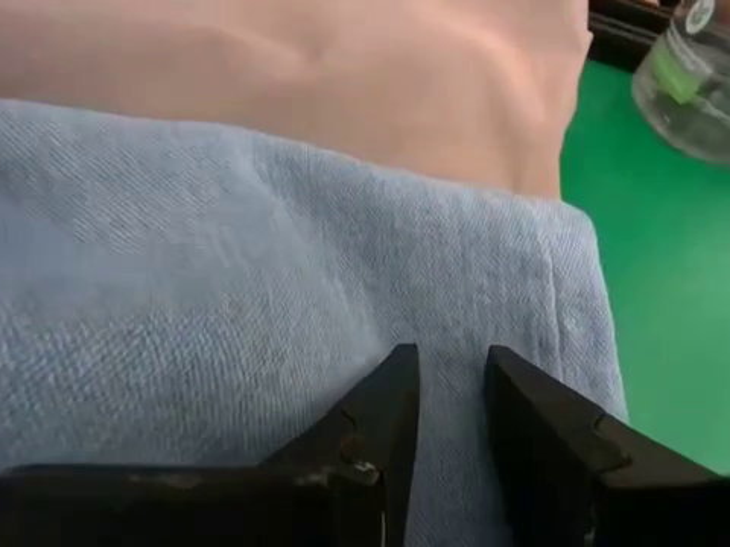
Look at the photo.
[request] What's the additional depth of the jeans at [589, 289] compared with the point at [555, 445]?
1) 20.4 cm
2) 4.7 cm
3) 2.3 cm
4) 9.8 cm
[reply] 2
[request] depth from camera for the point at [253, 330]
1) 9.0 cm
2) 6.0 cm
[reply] 1
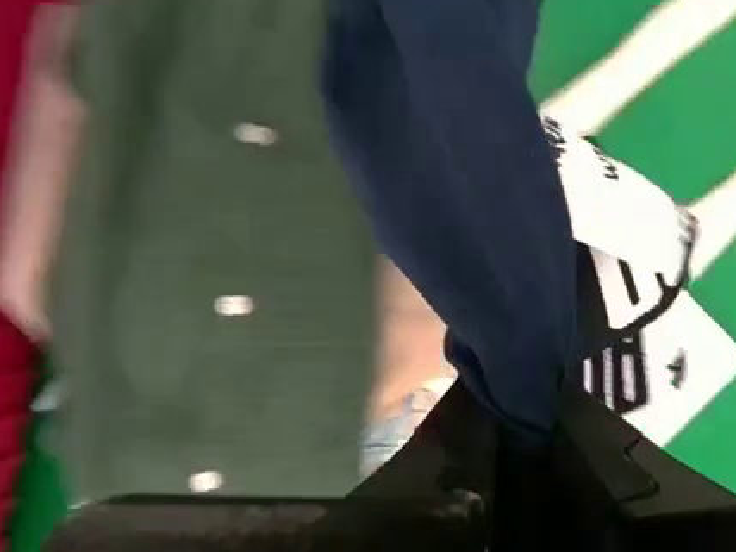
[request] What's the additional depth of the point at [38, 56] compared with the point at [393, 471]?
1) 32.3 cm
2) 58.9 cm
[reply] 1
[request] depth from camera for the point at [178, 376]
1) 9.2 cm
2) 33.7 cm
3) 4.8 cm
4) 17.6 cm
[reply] 2
